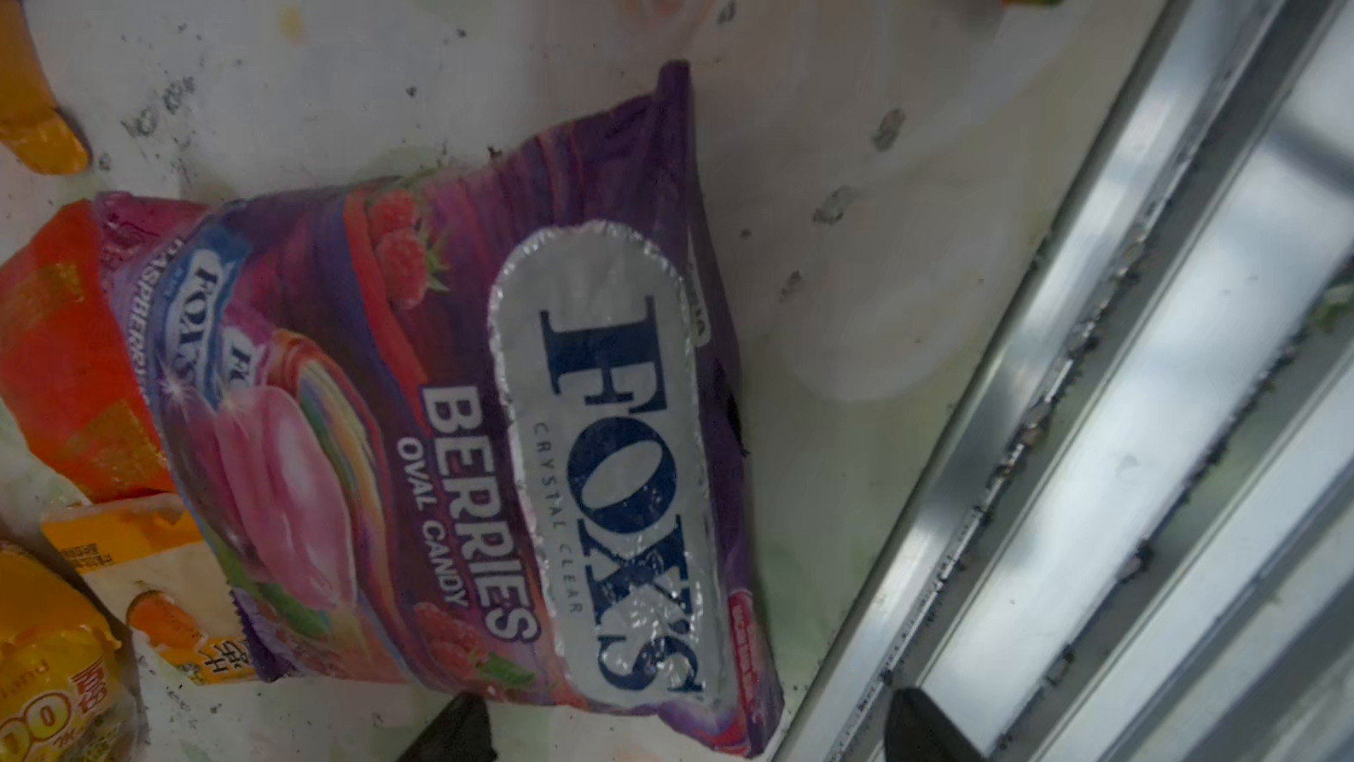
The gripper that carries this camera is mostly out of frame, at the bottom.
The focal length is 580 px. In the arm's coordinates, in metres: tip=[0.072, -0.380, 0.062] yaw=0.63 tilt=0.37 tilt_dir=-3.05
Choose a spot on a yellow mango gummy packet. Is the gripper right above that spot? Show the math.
Yellow mango gummy packet: pixel (15, 715)
Going straight down, the gripper lands at: (723, 640)
Gap right in the picture ≈ -0.250 m
Gap up in the picture ≈ -0.080 m
Picture right, in the arm's axes = (cos(yaw), sin(yaw)) = (cos(0.63), sin(0.63)) = (0.808, 0.589)
Picture up, in the arm's axes = (-sin(yaw), cos(yaw)) = (-0.589, 0.808)
Move = gap right × picture right + gap up × picture up = -0.250 × (0.808, 0.589) + (-0.080) × (-0.589, 0.808) = (-0.155, -0.212) m
Target = tip + move = (0.072, -0.380) + (-0.155, -0.212) = (-0.083, -0.592) m
Distance to move = √((-0.155)² + (-0.212)²) = 0.263 m
Lined up (within 0.02 m)? 0.263 ≥ 0.02, so no
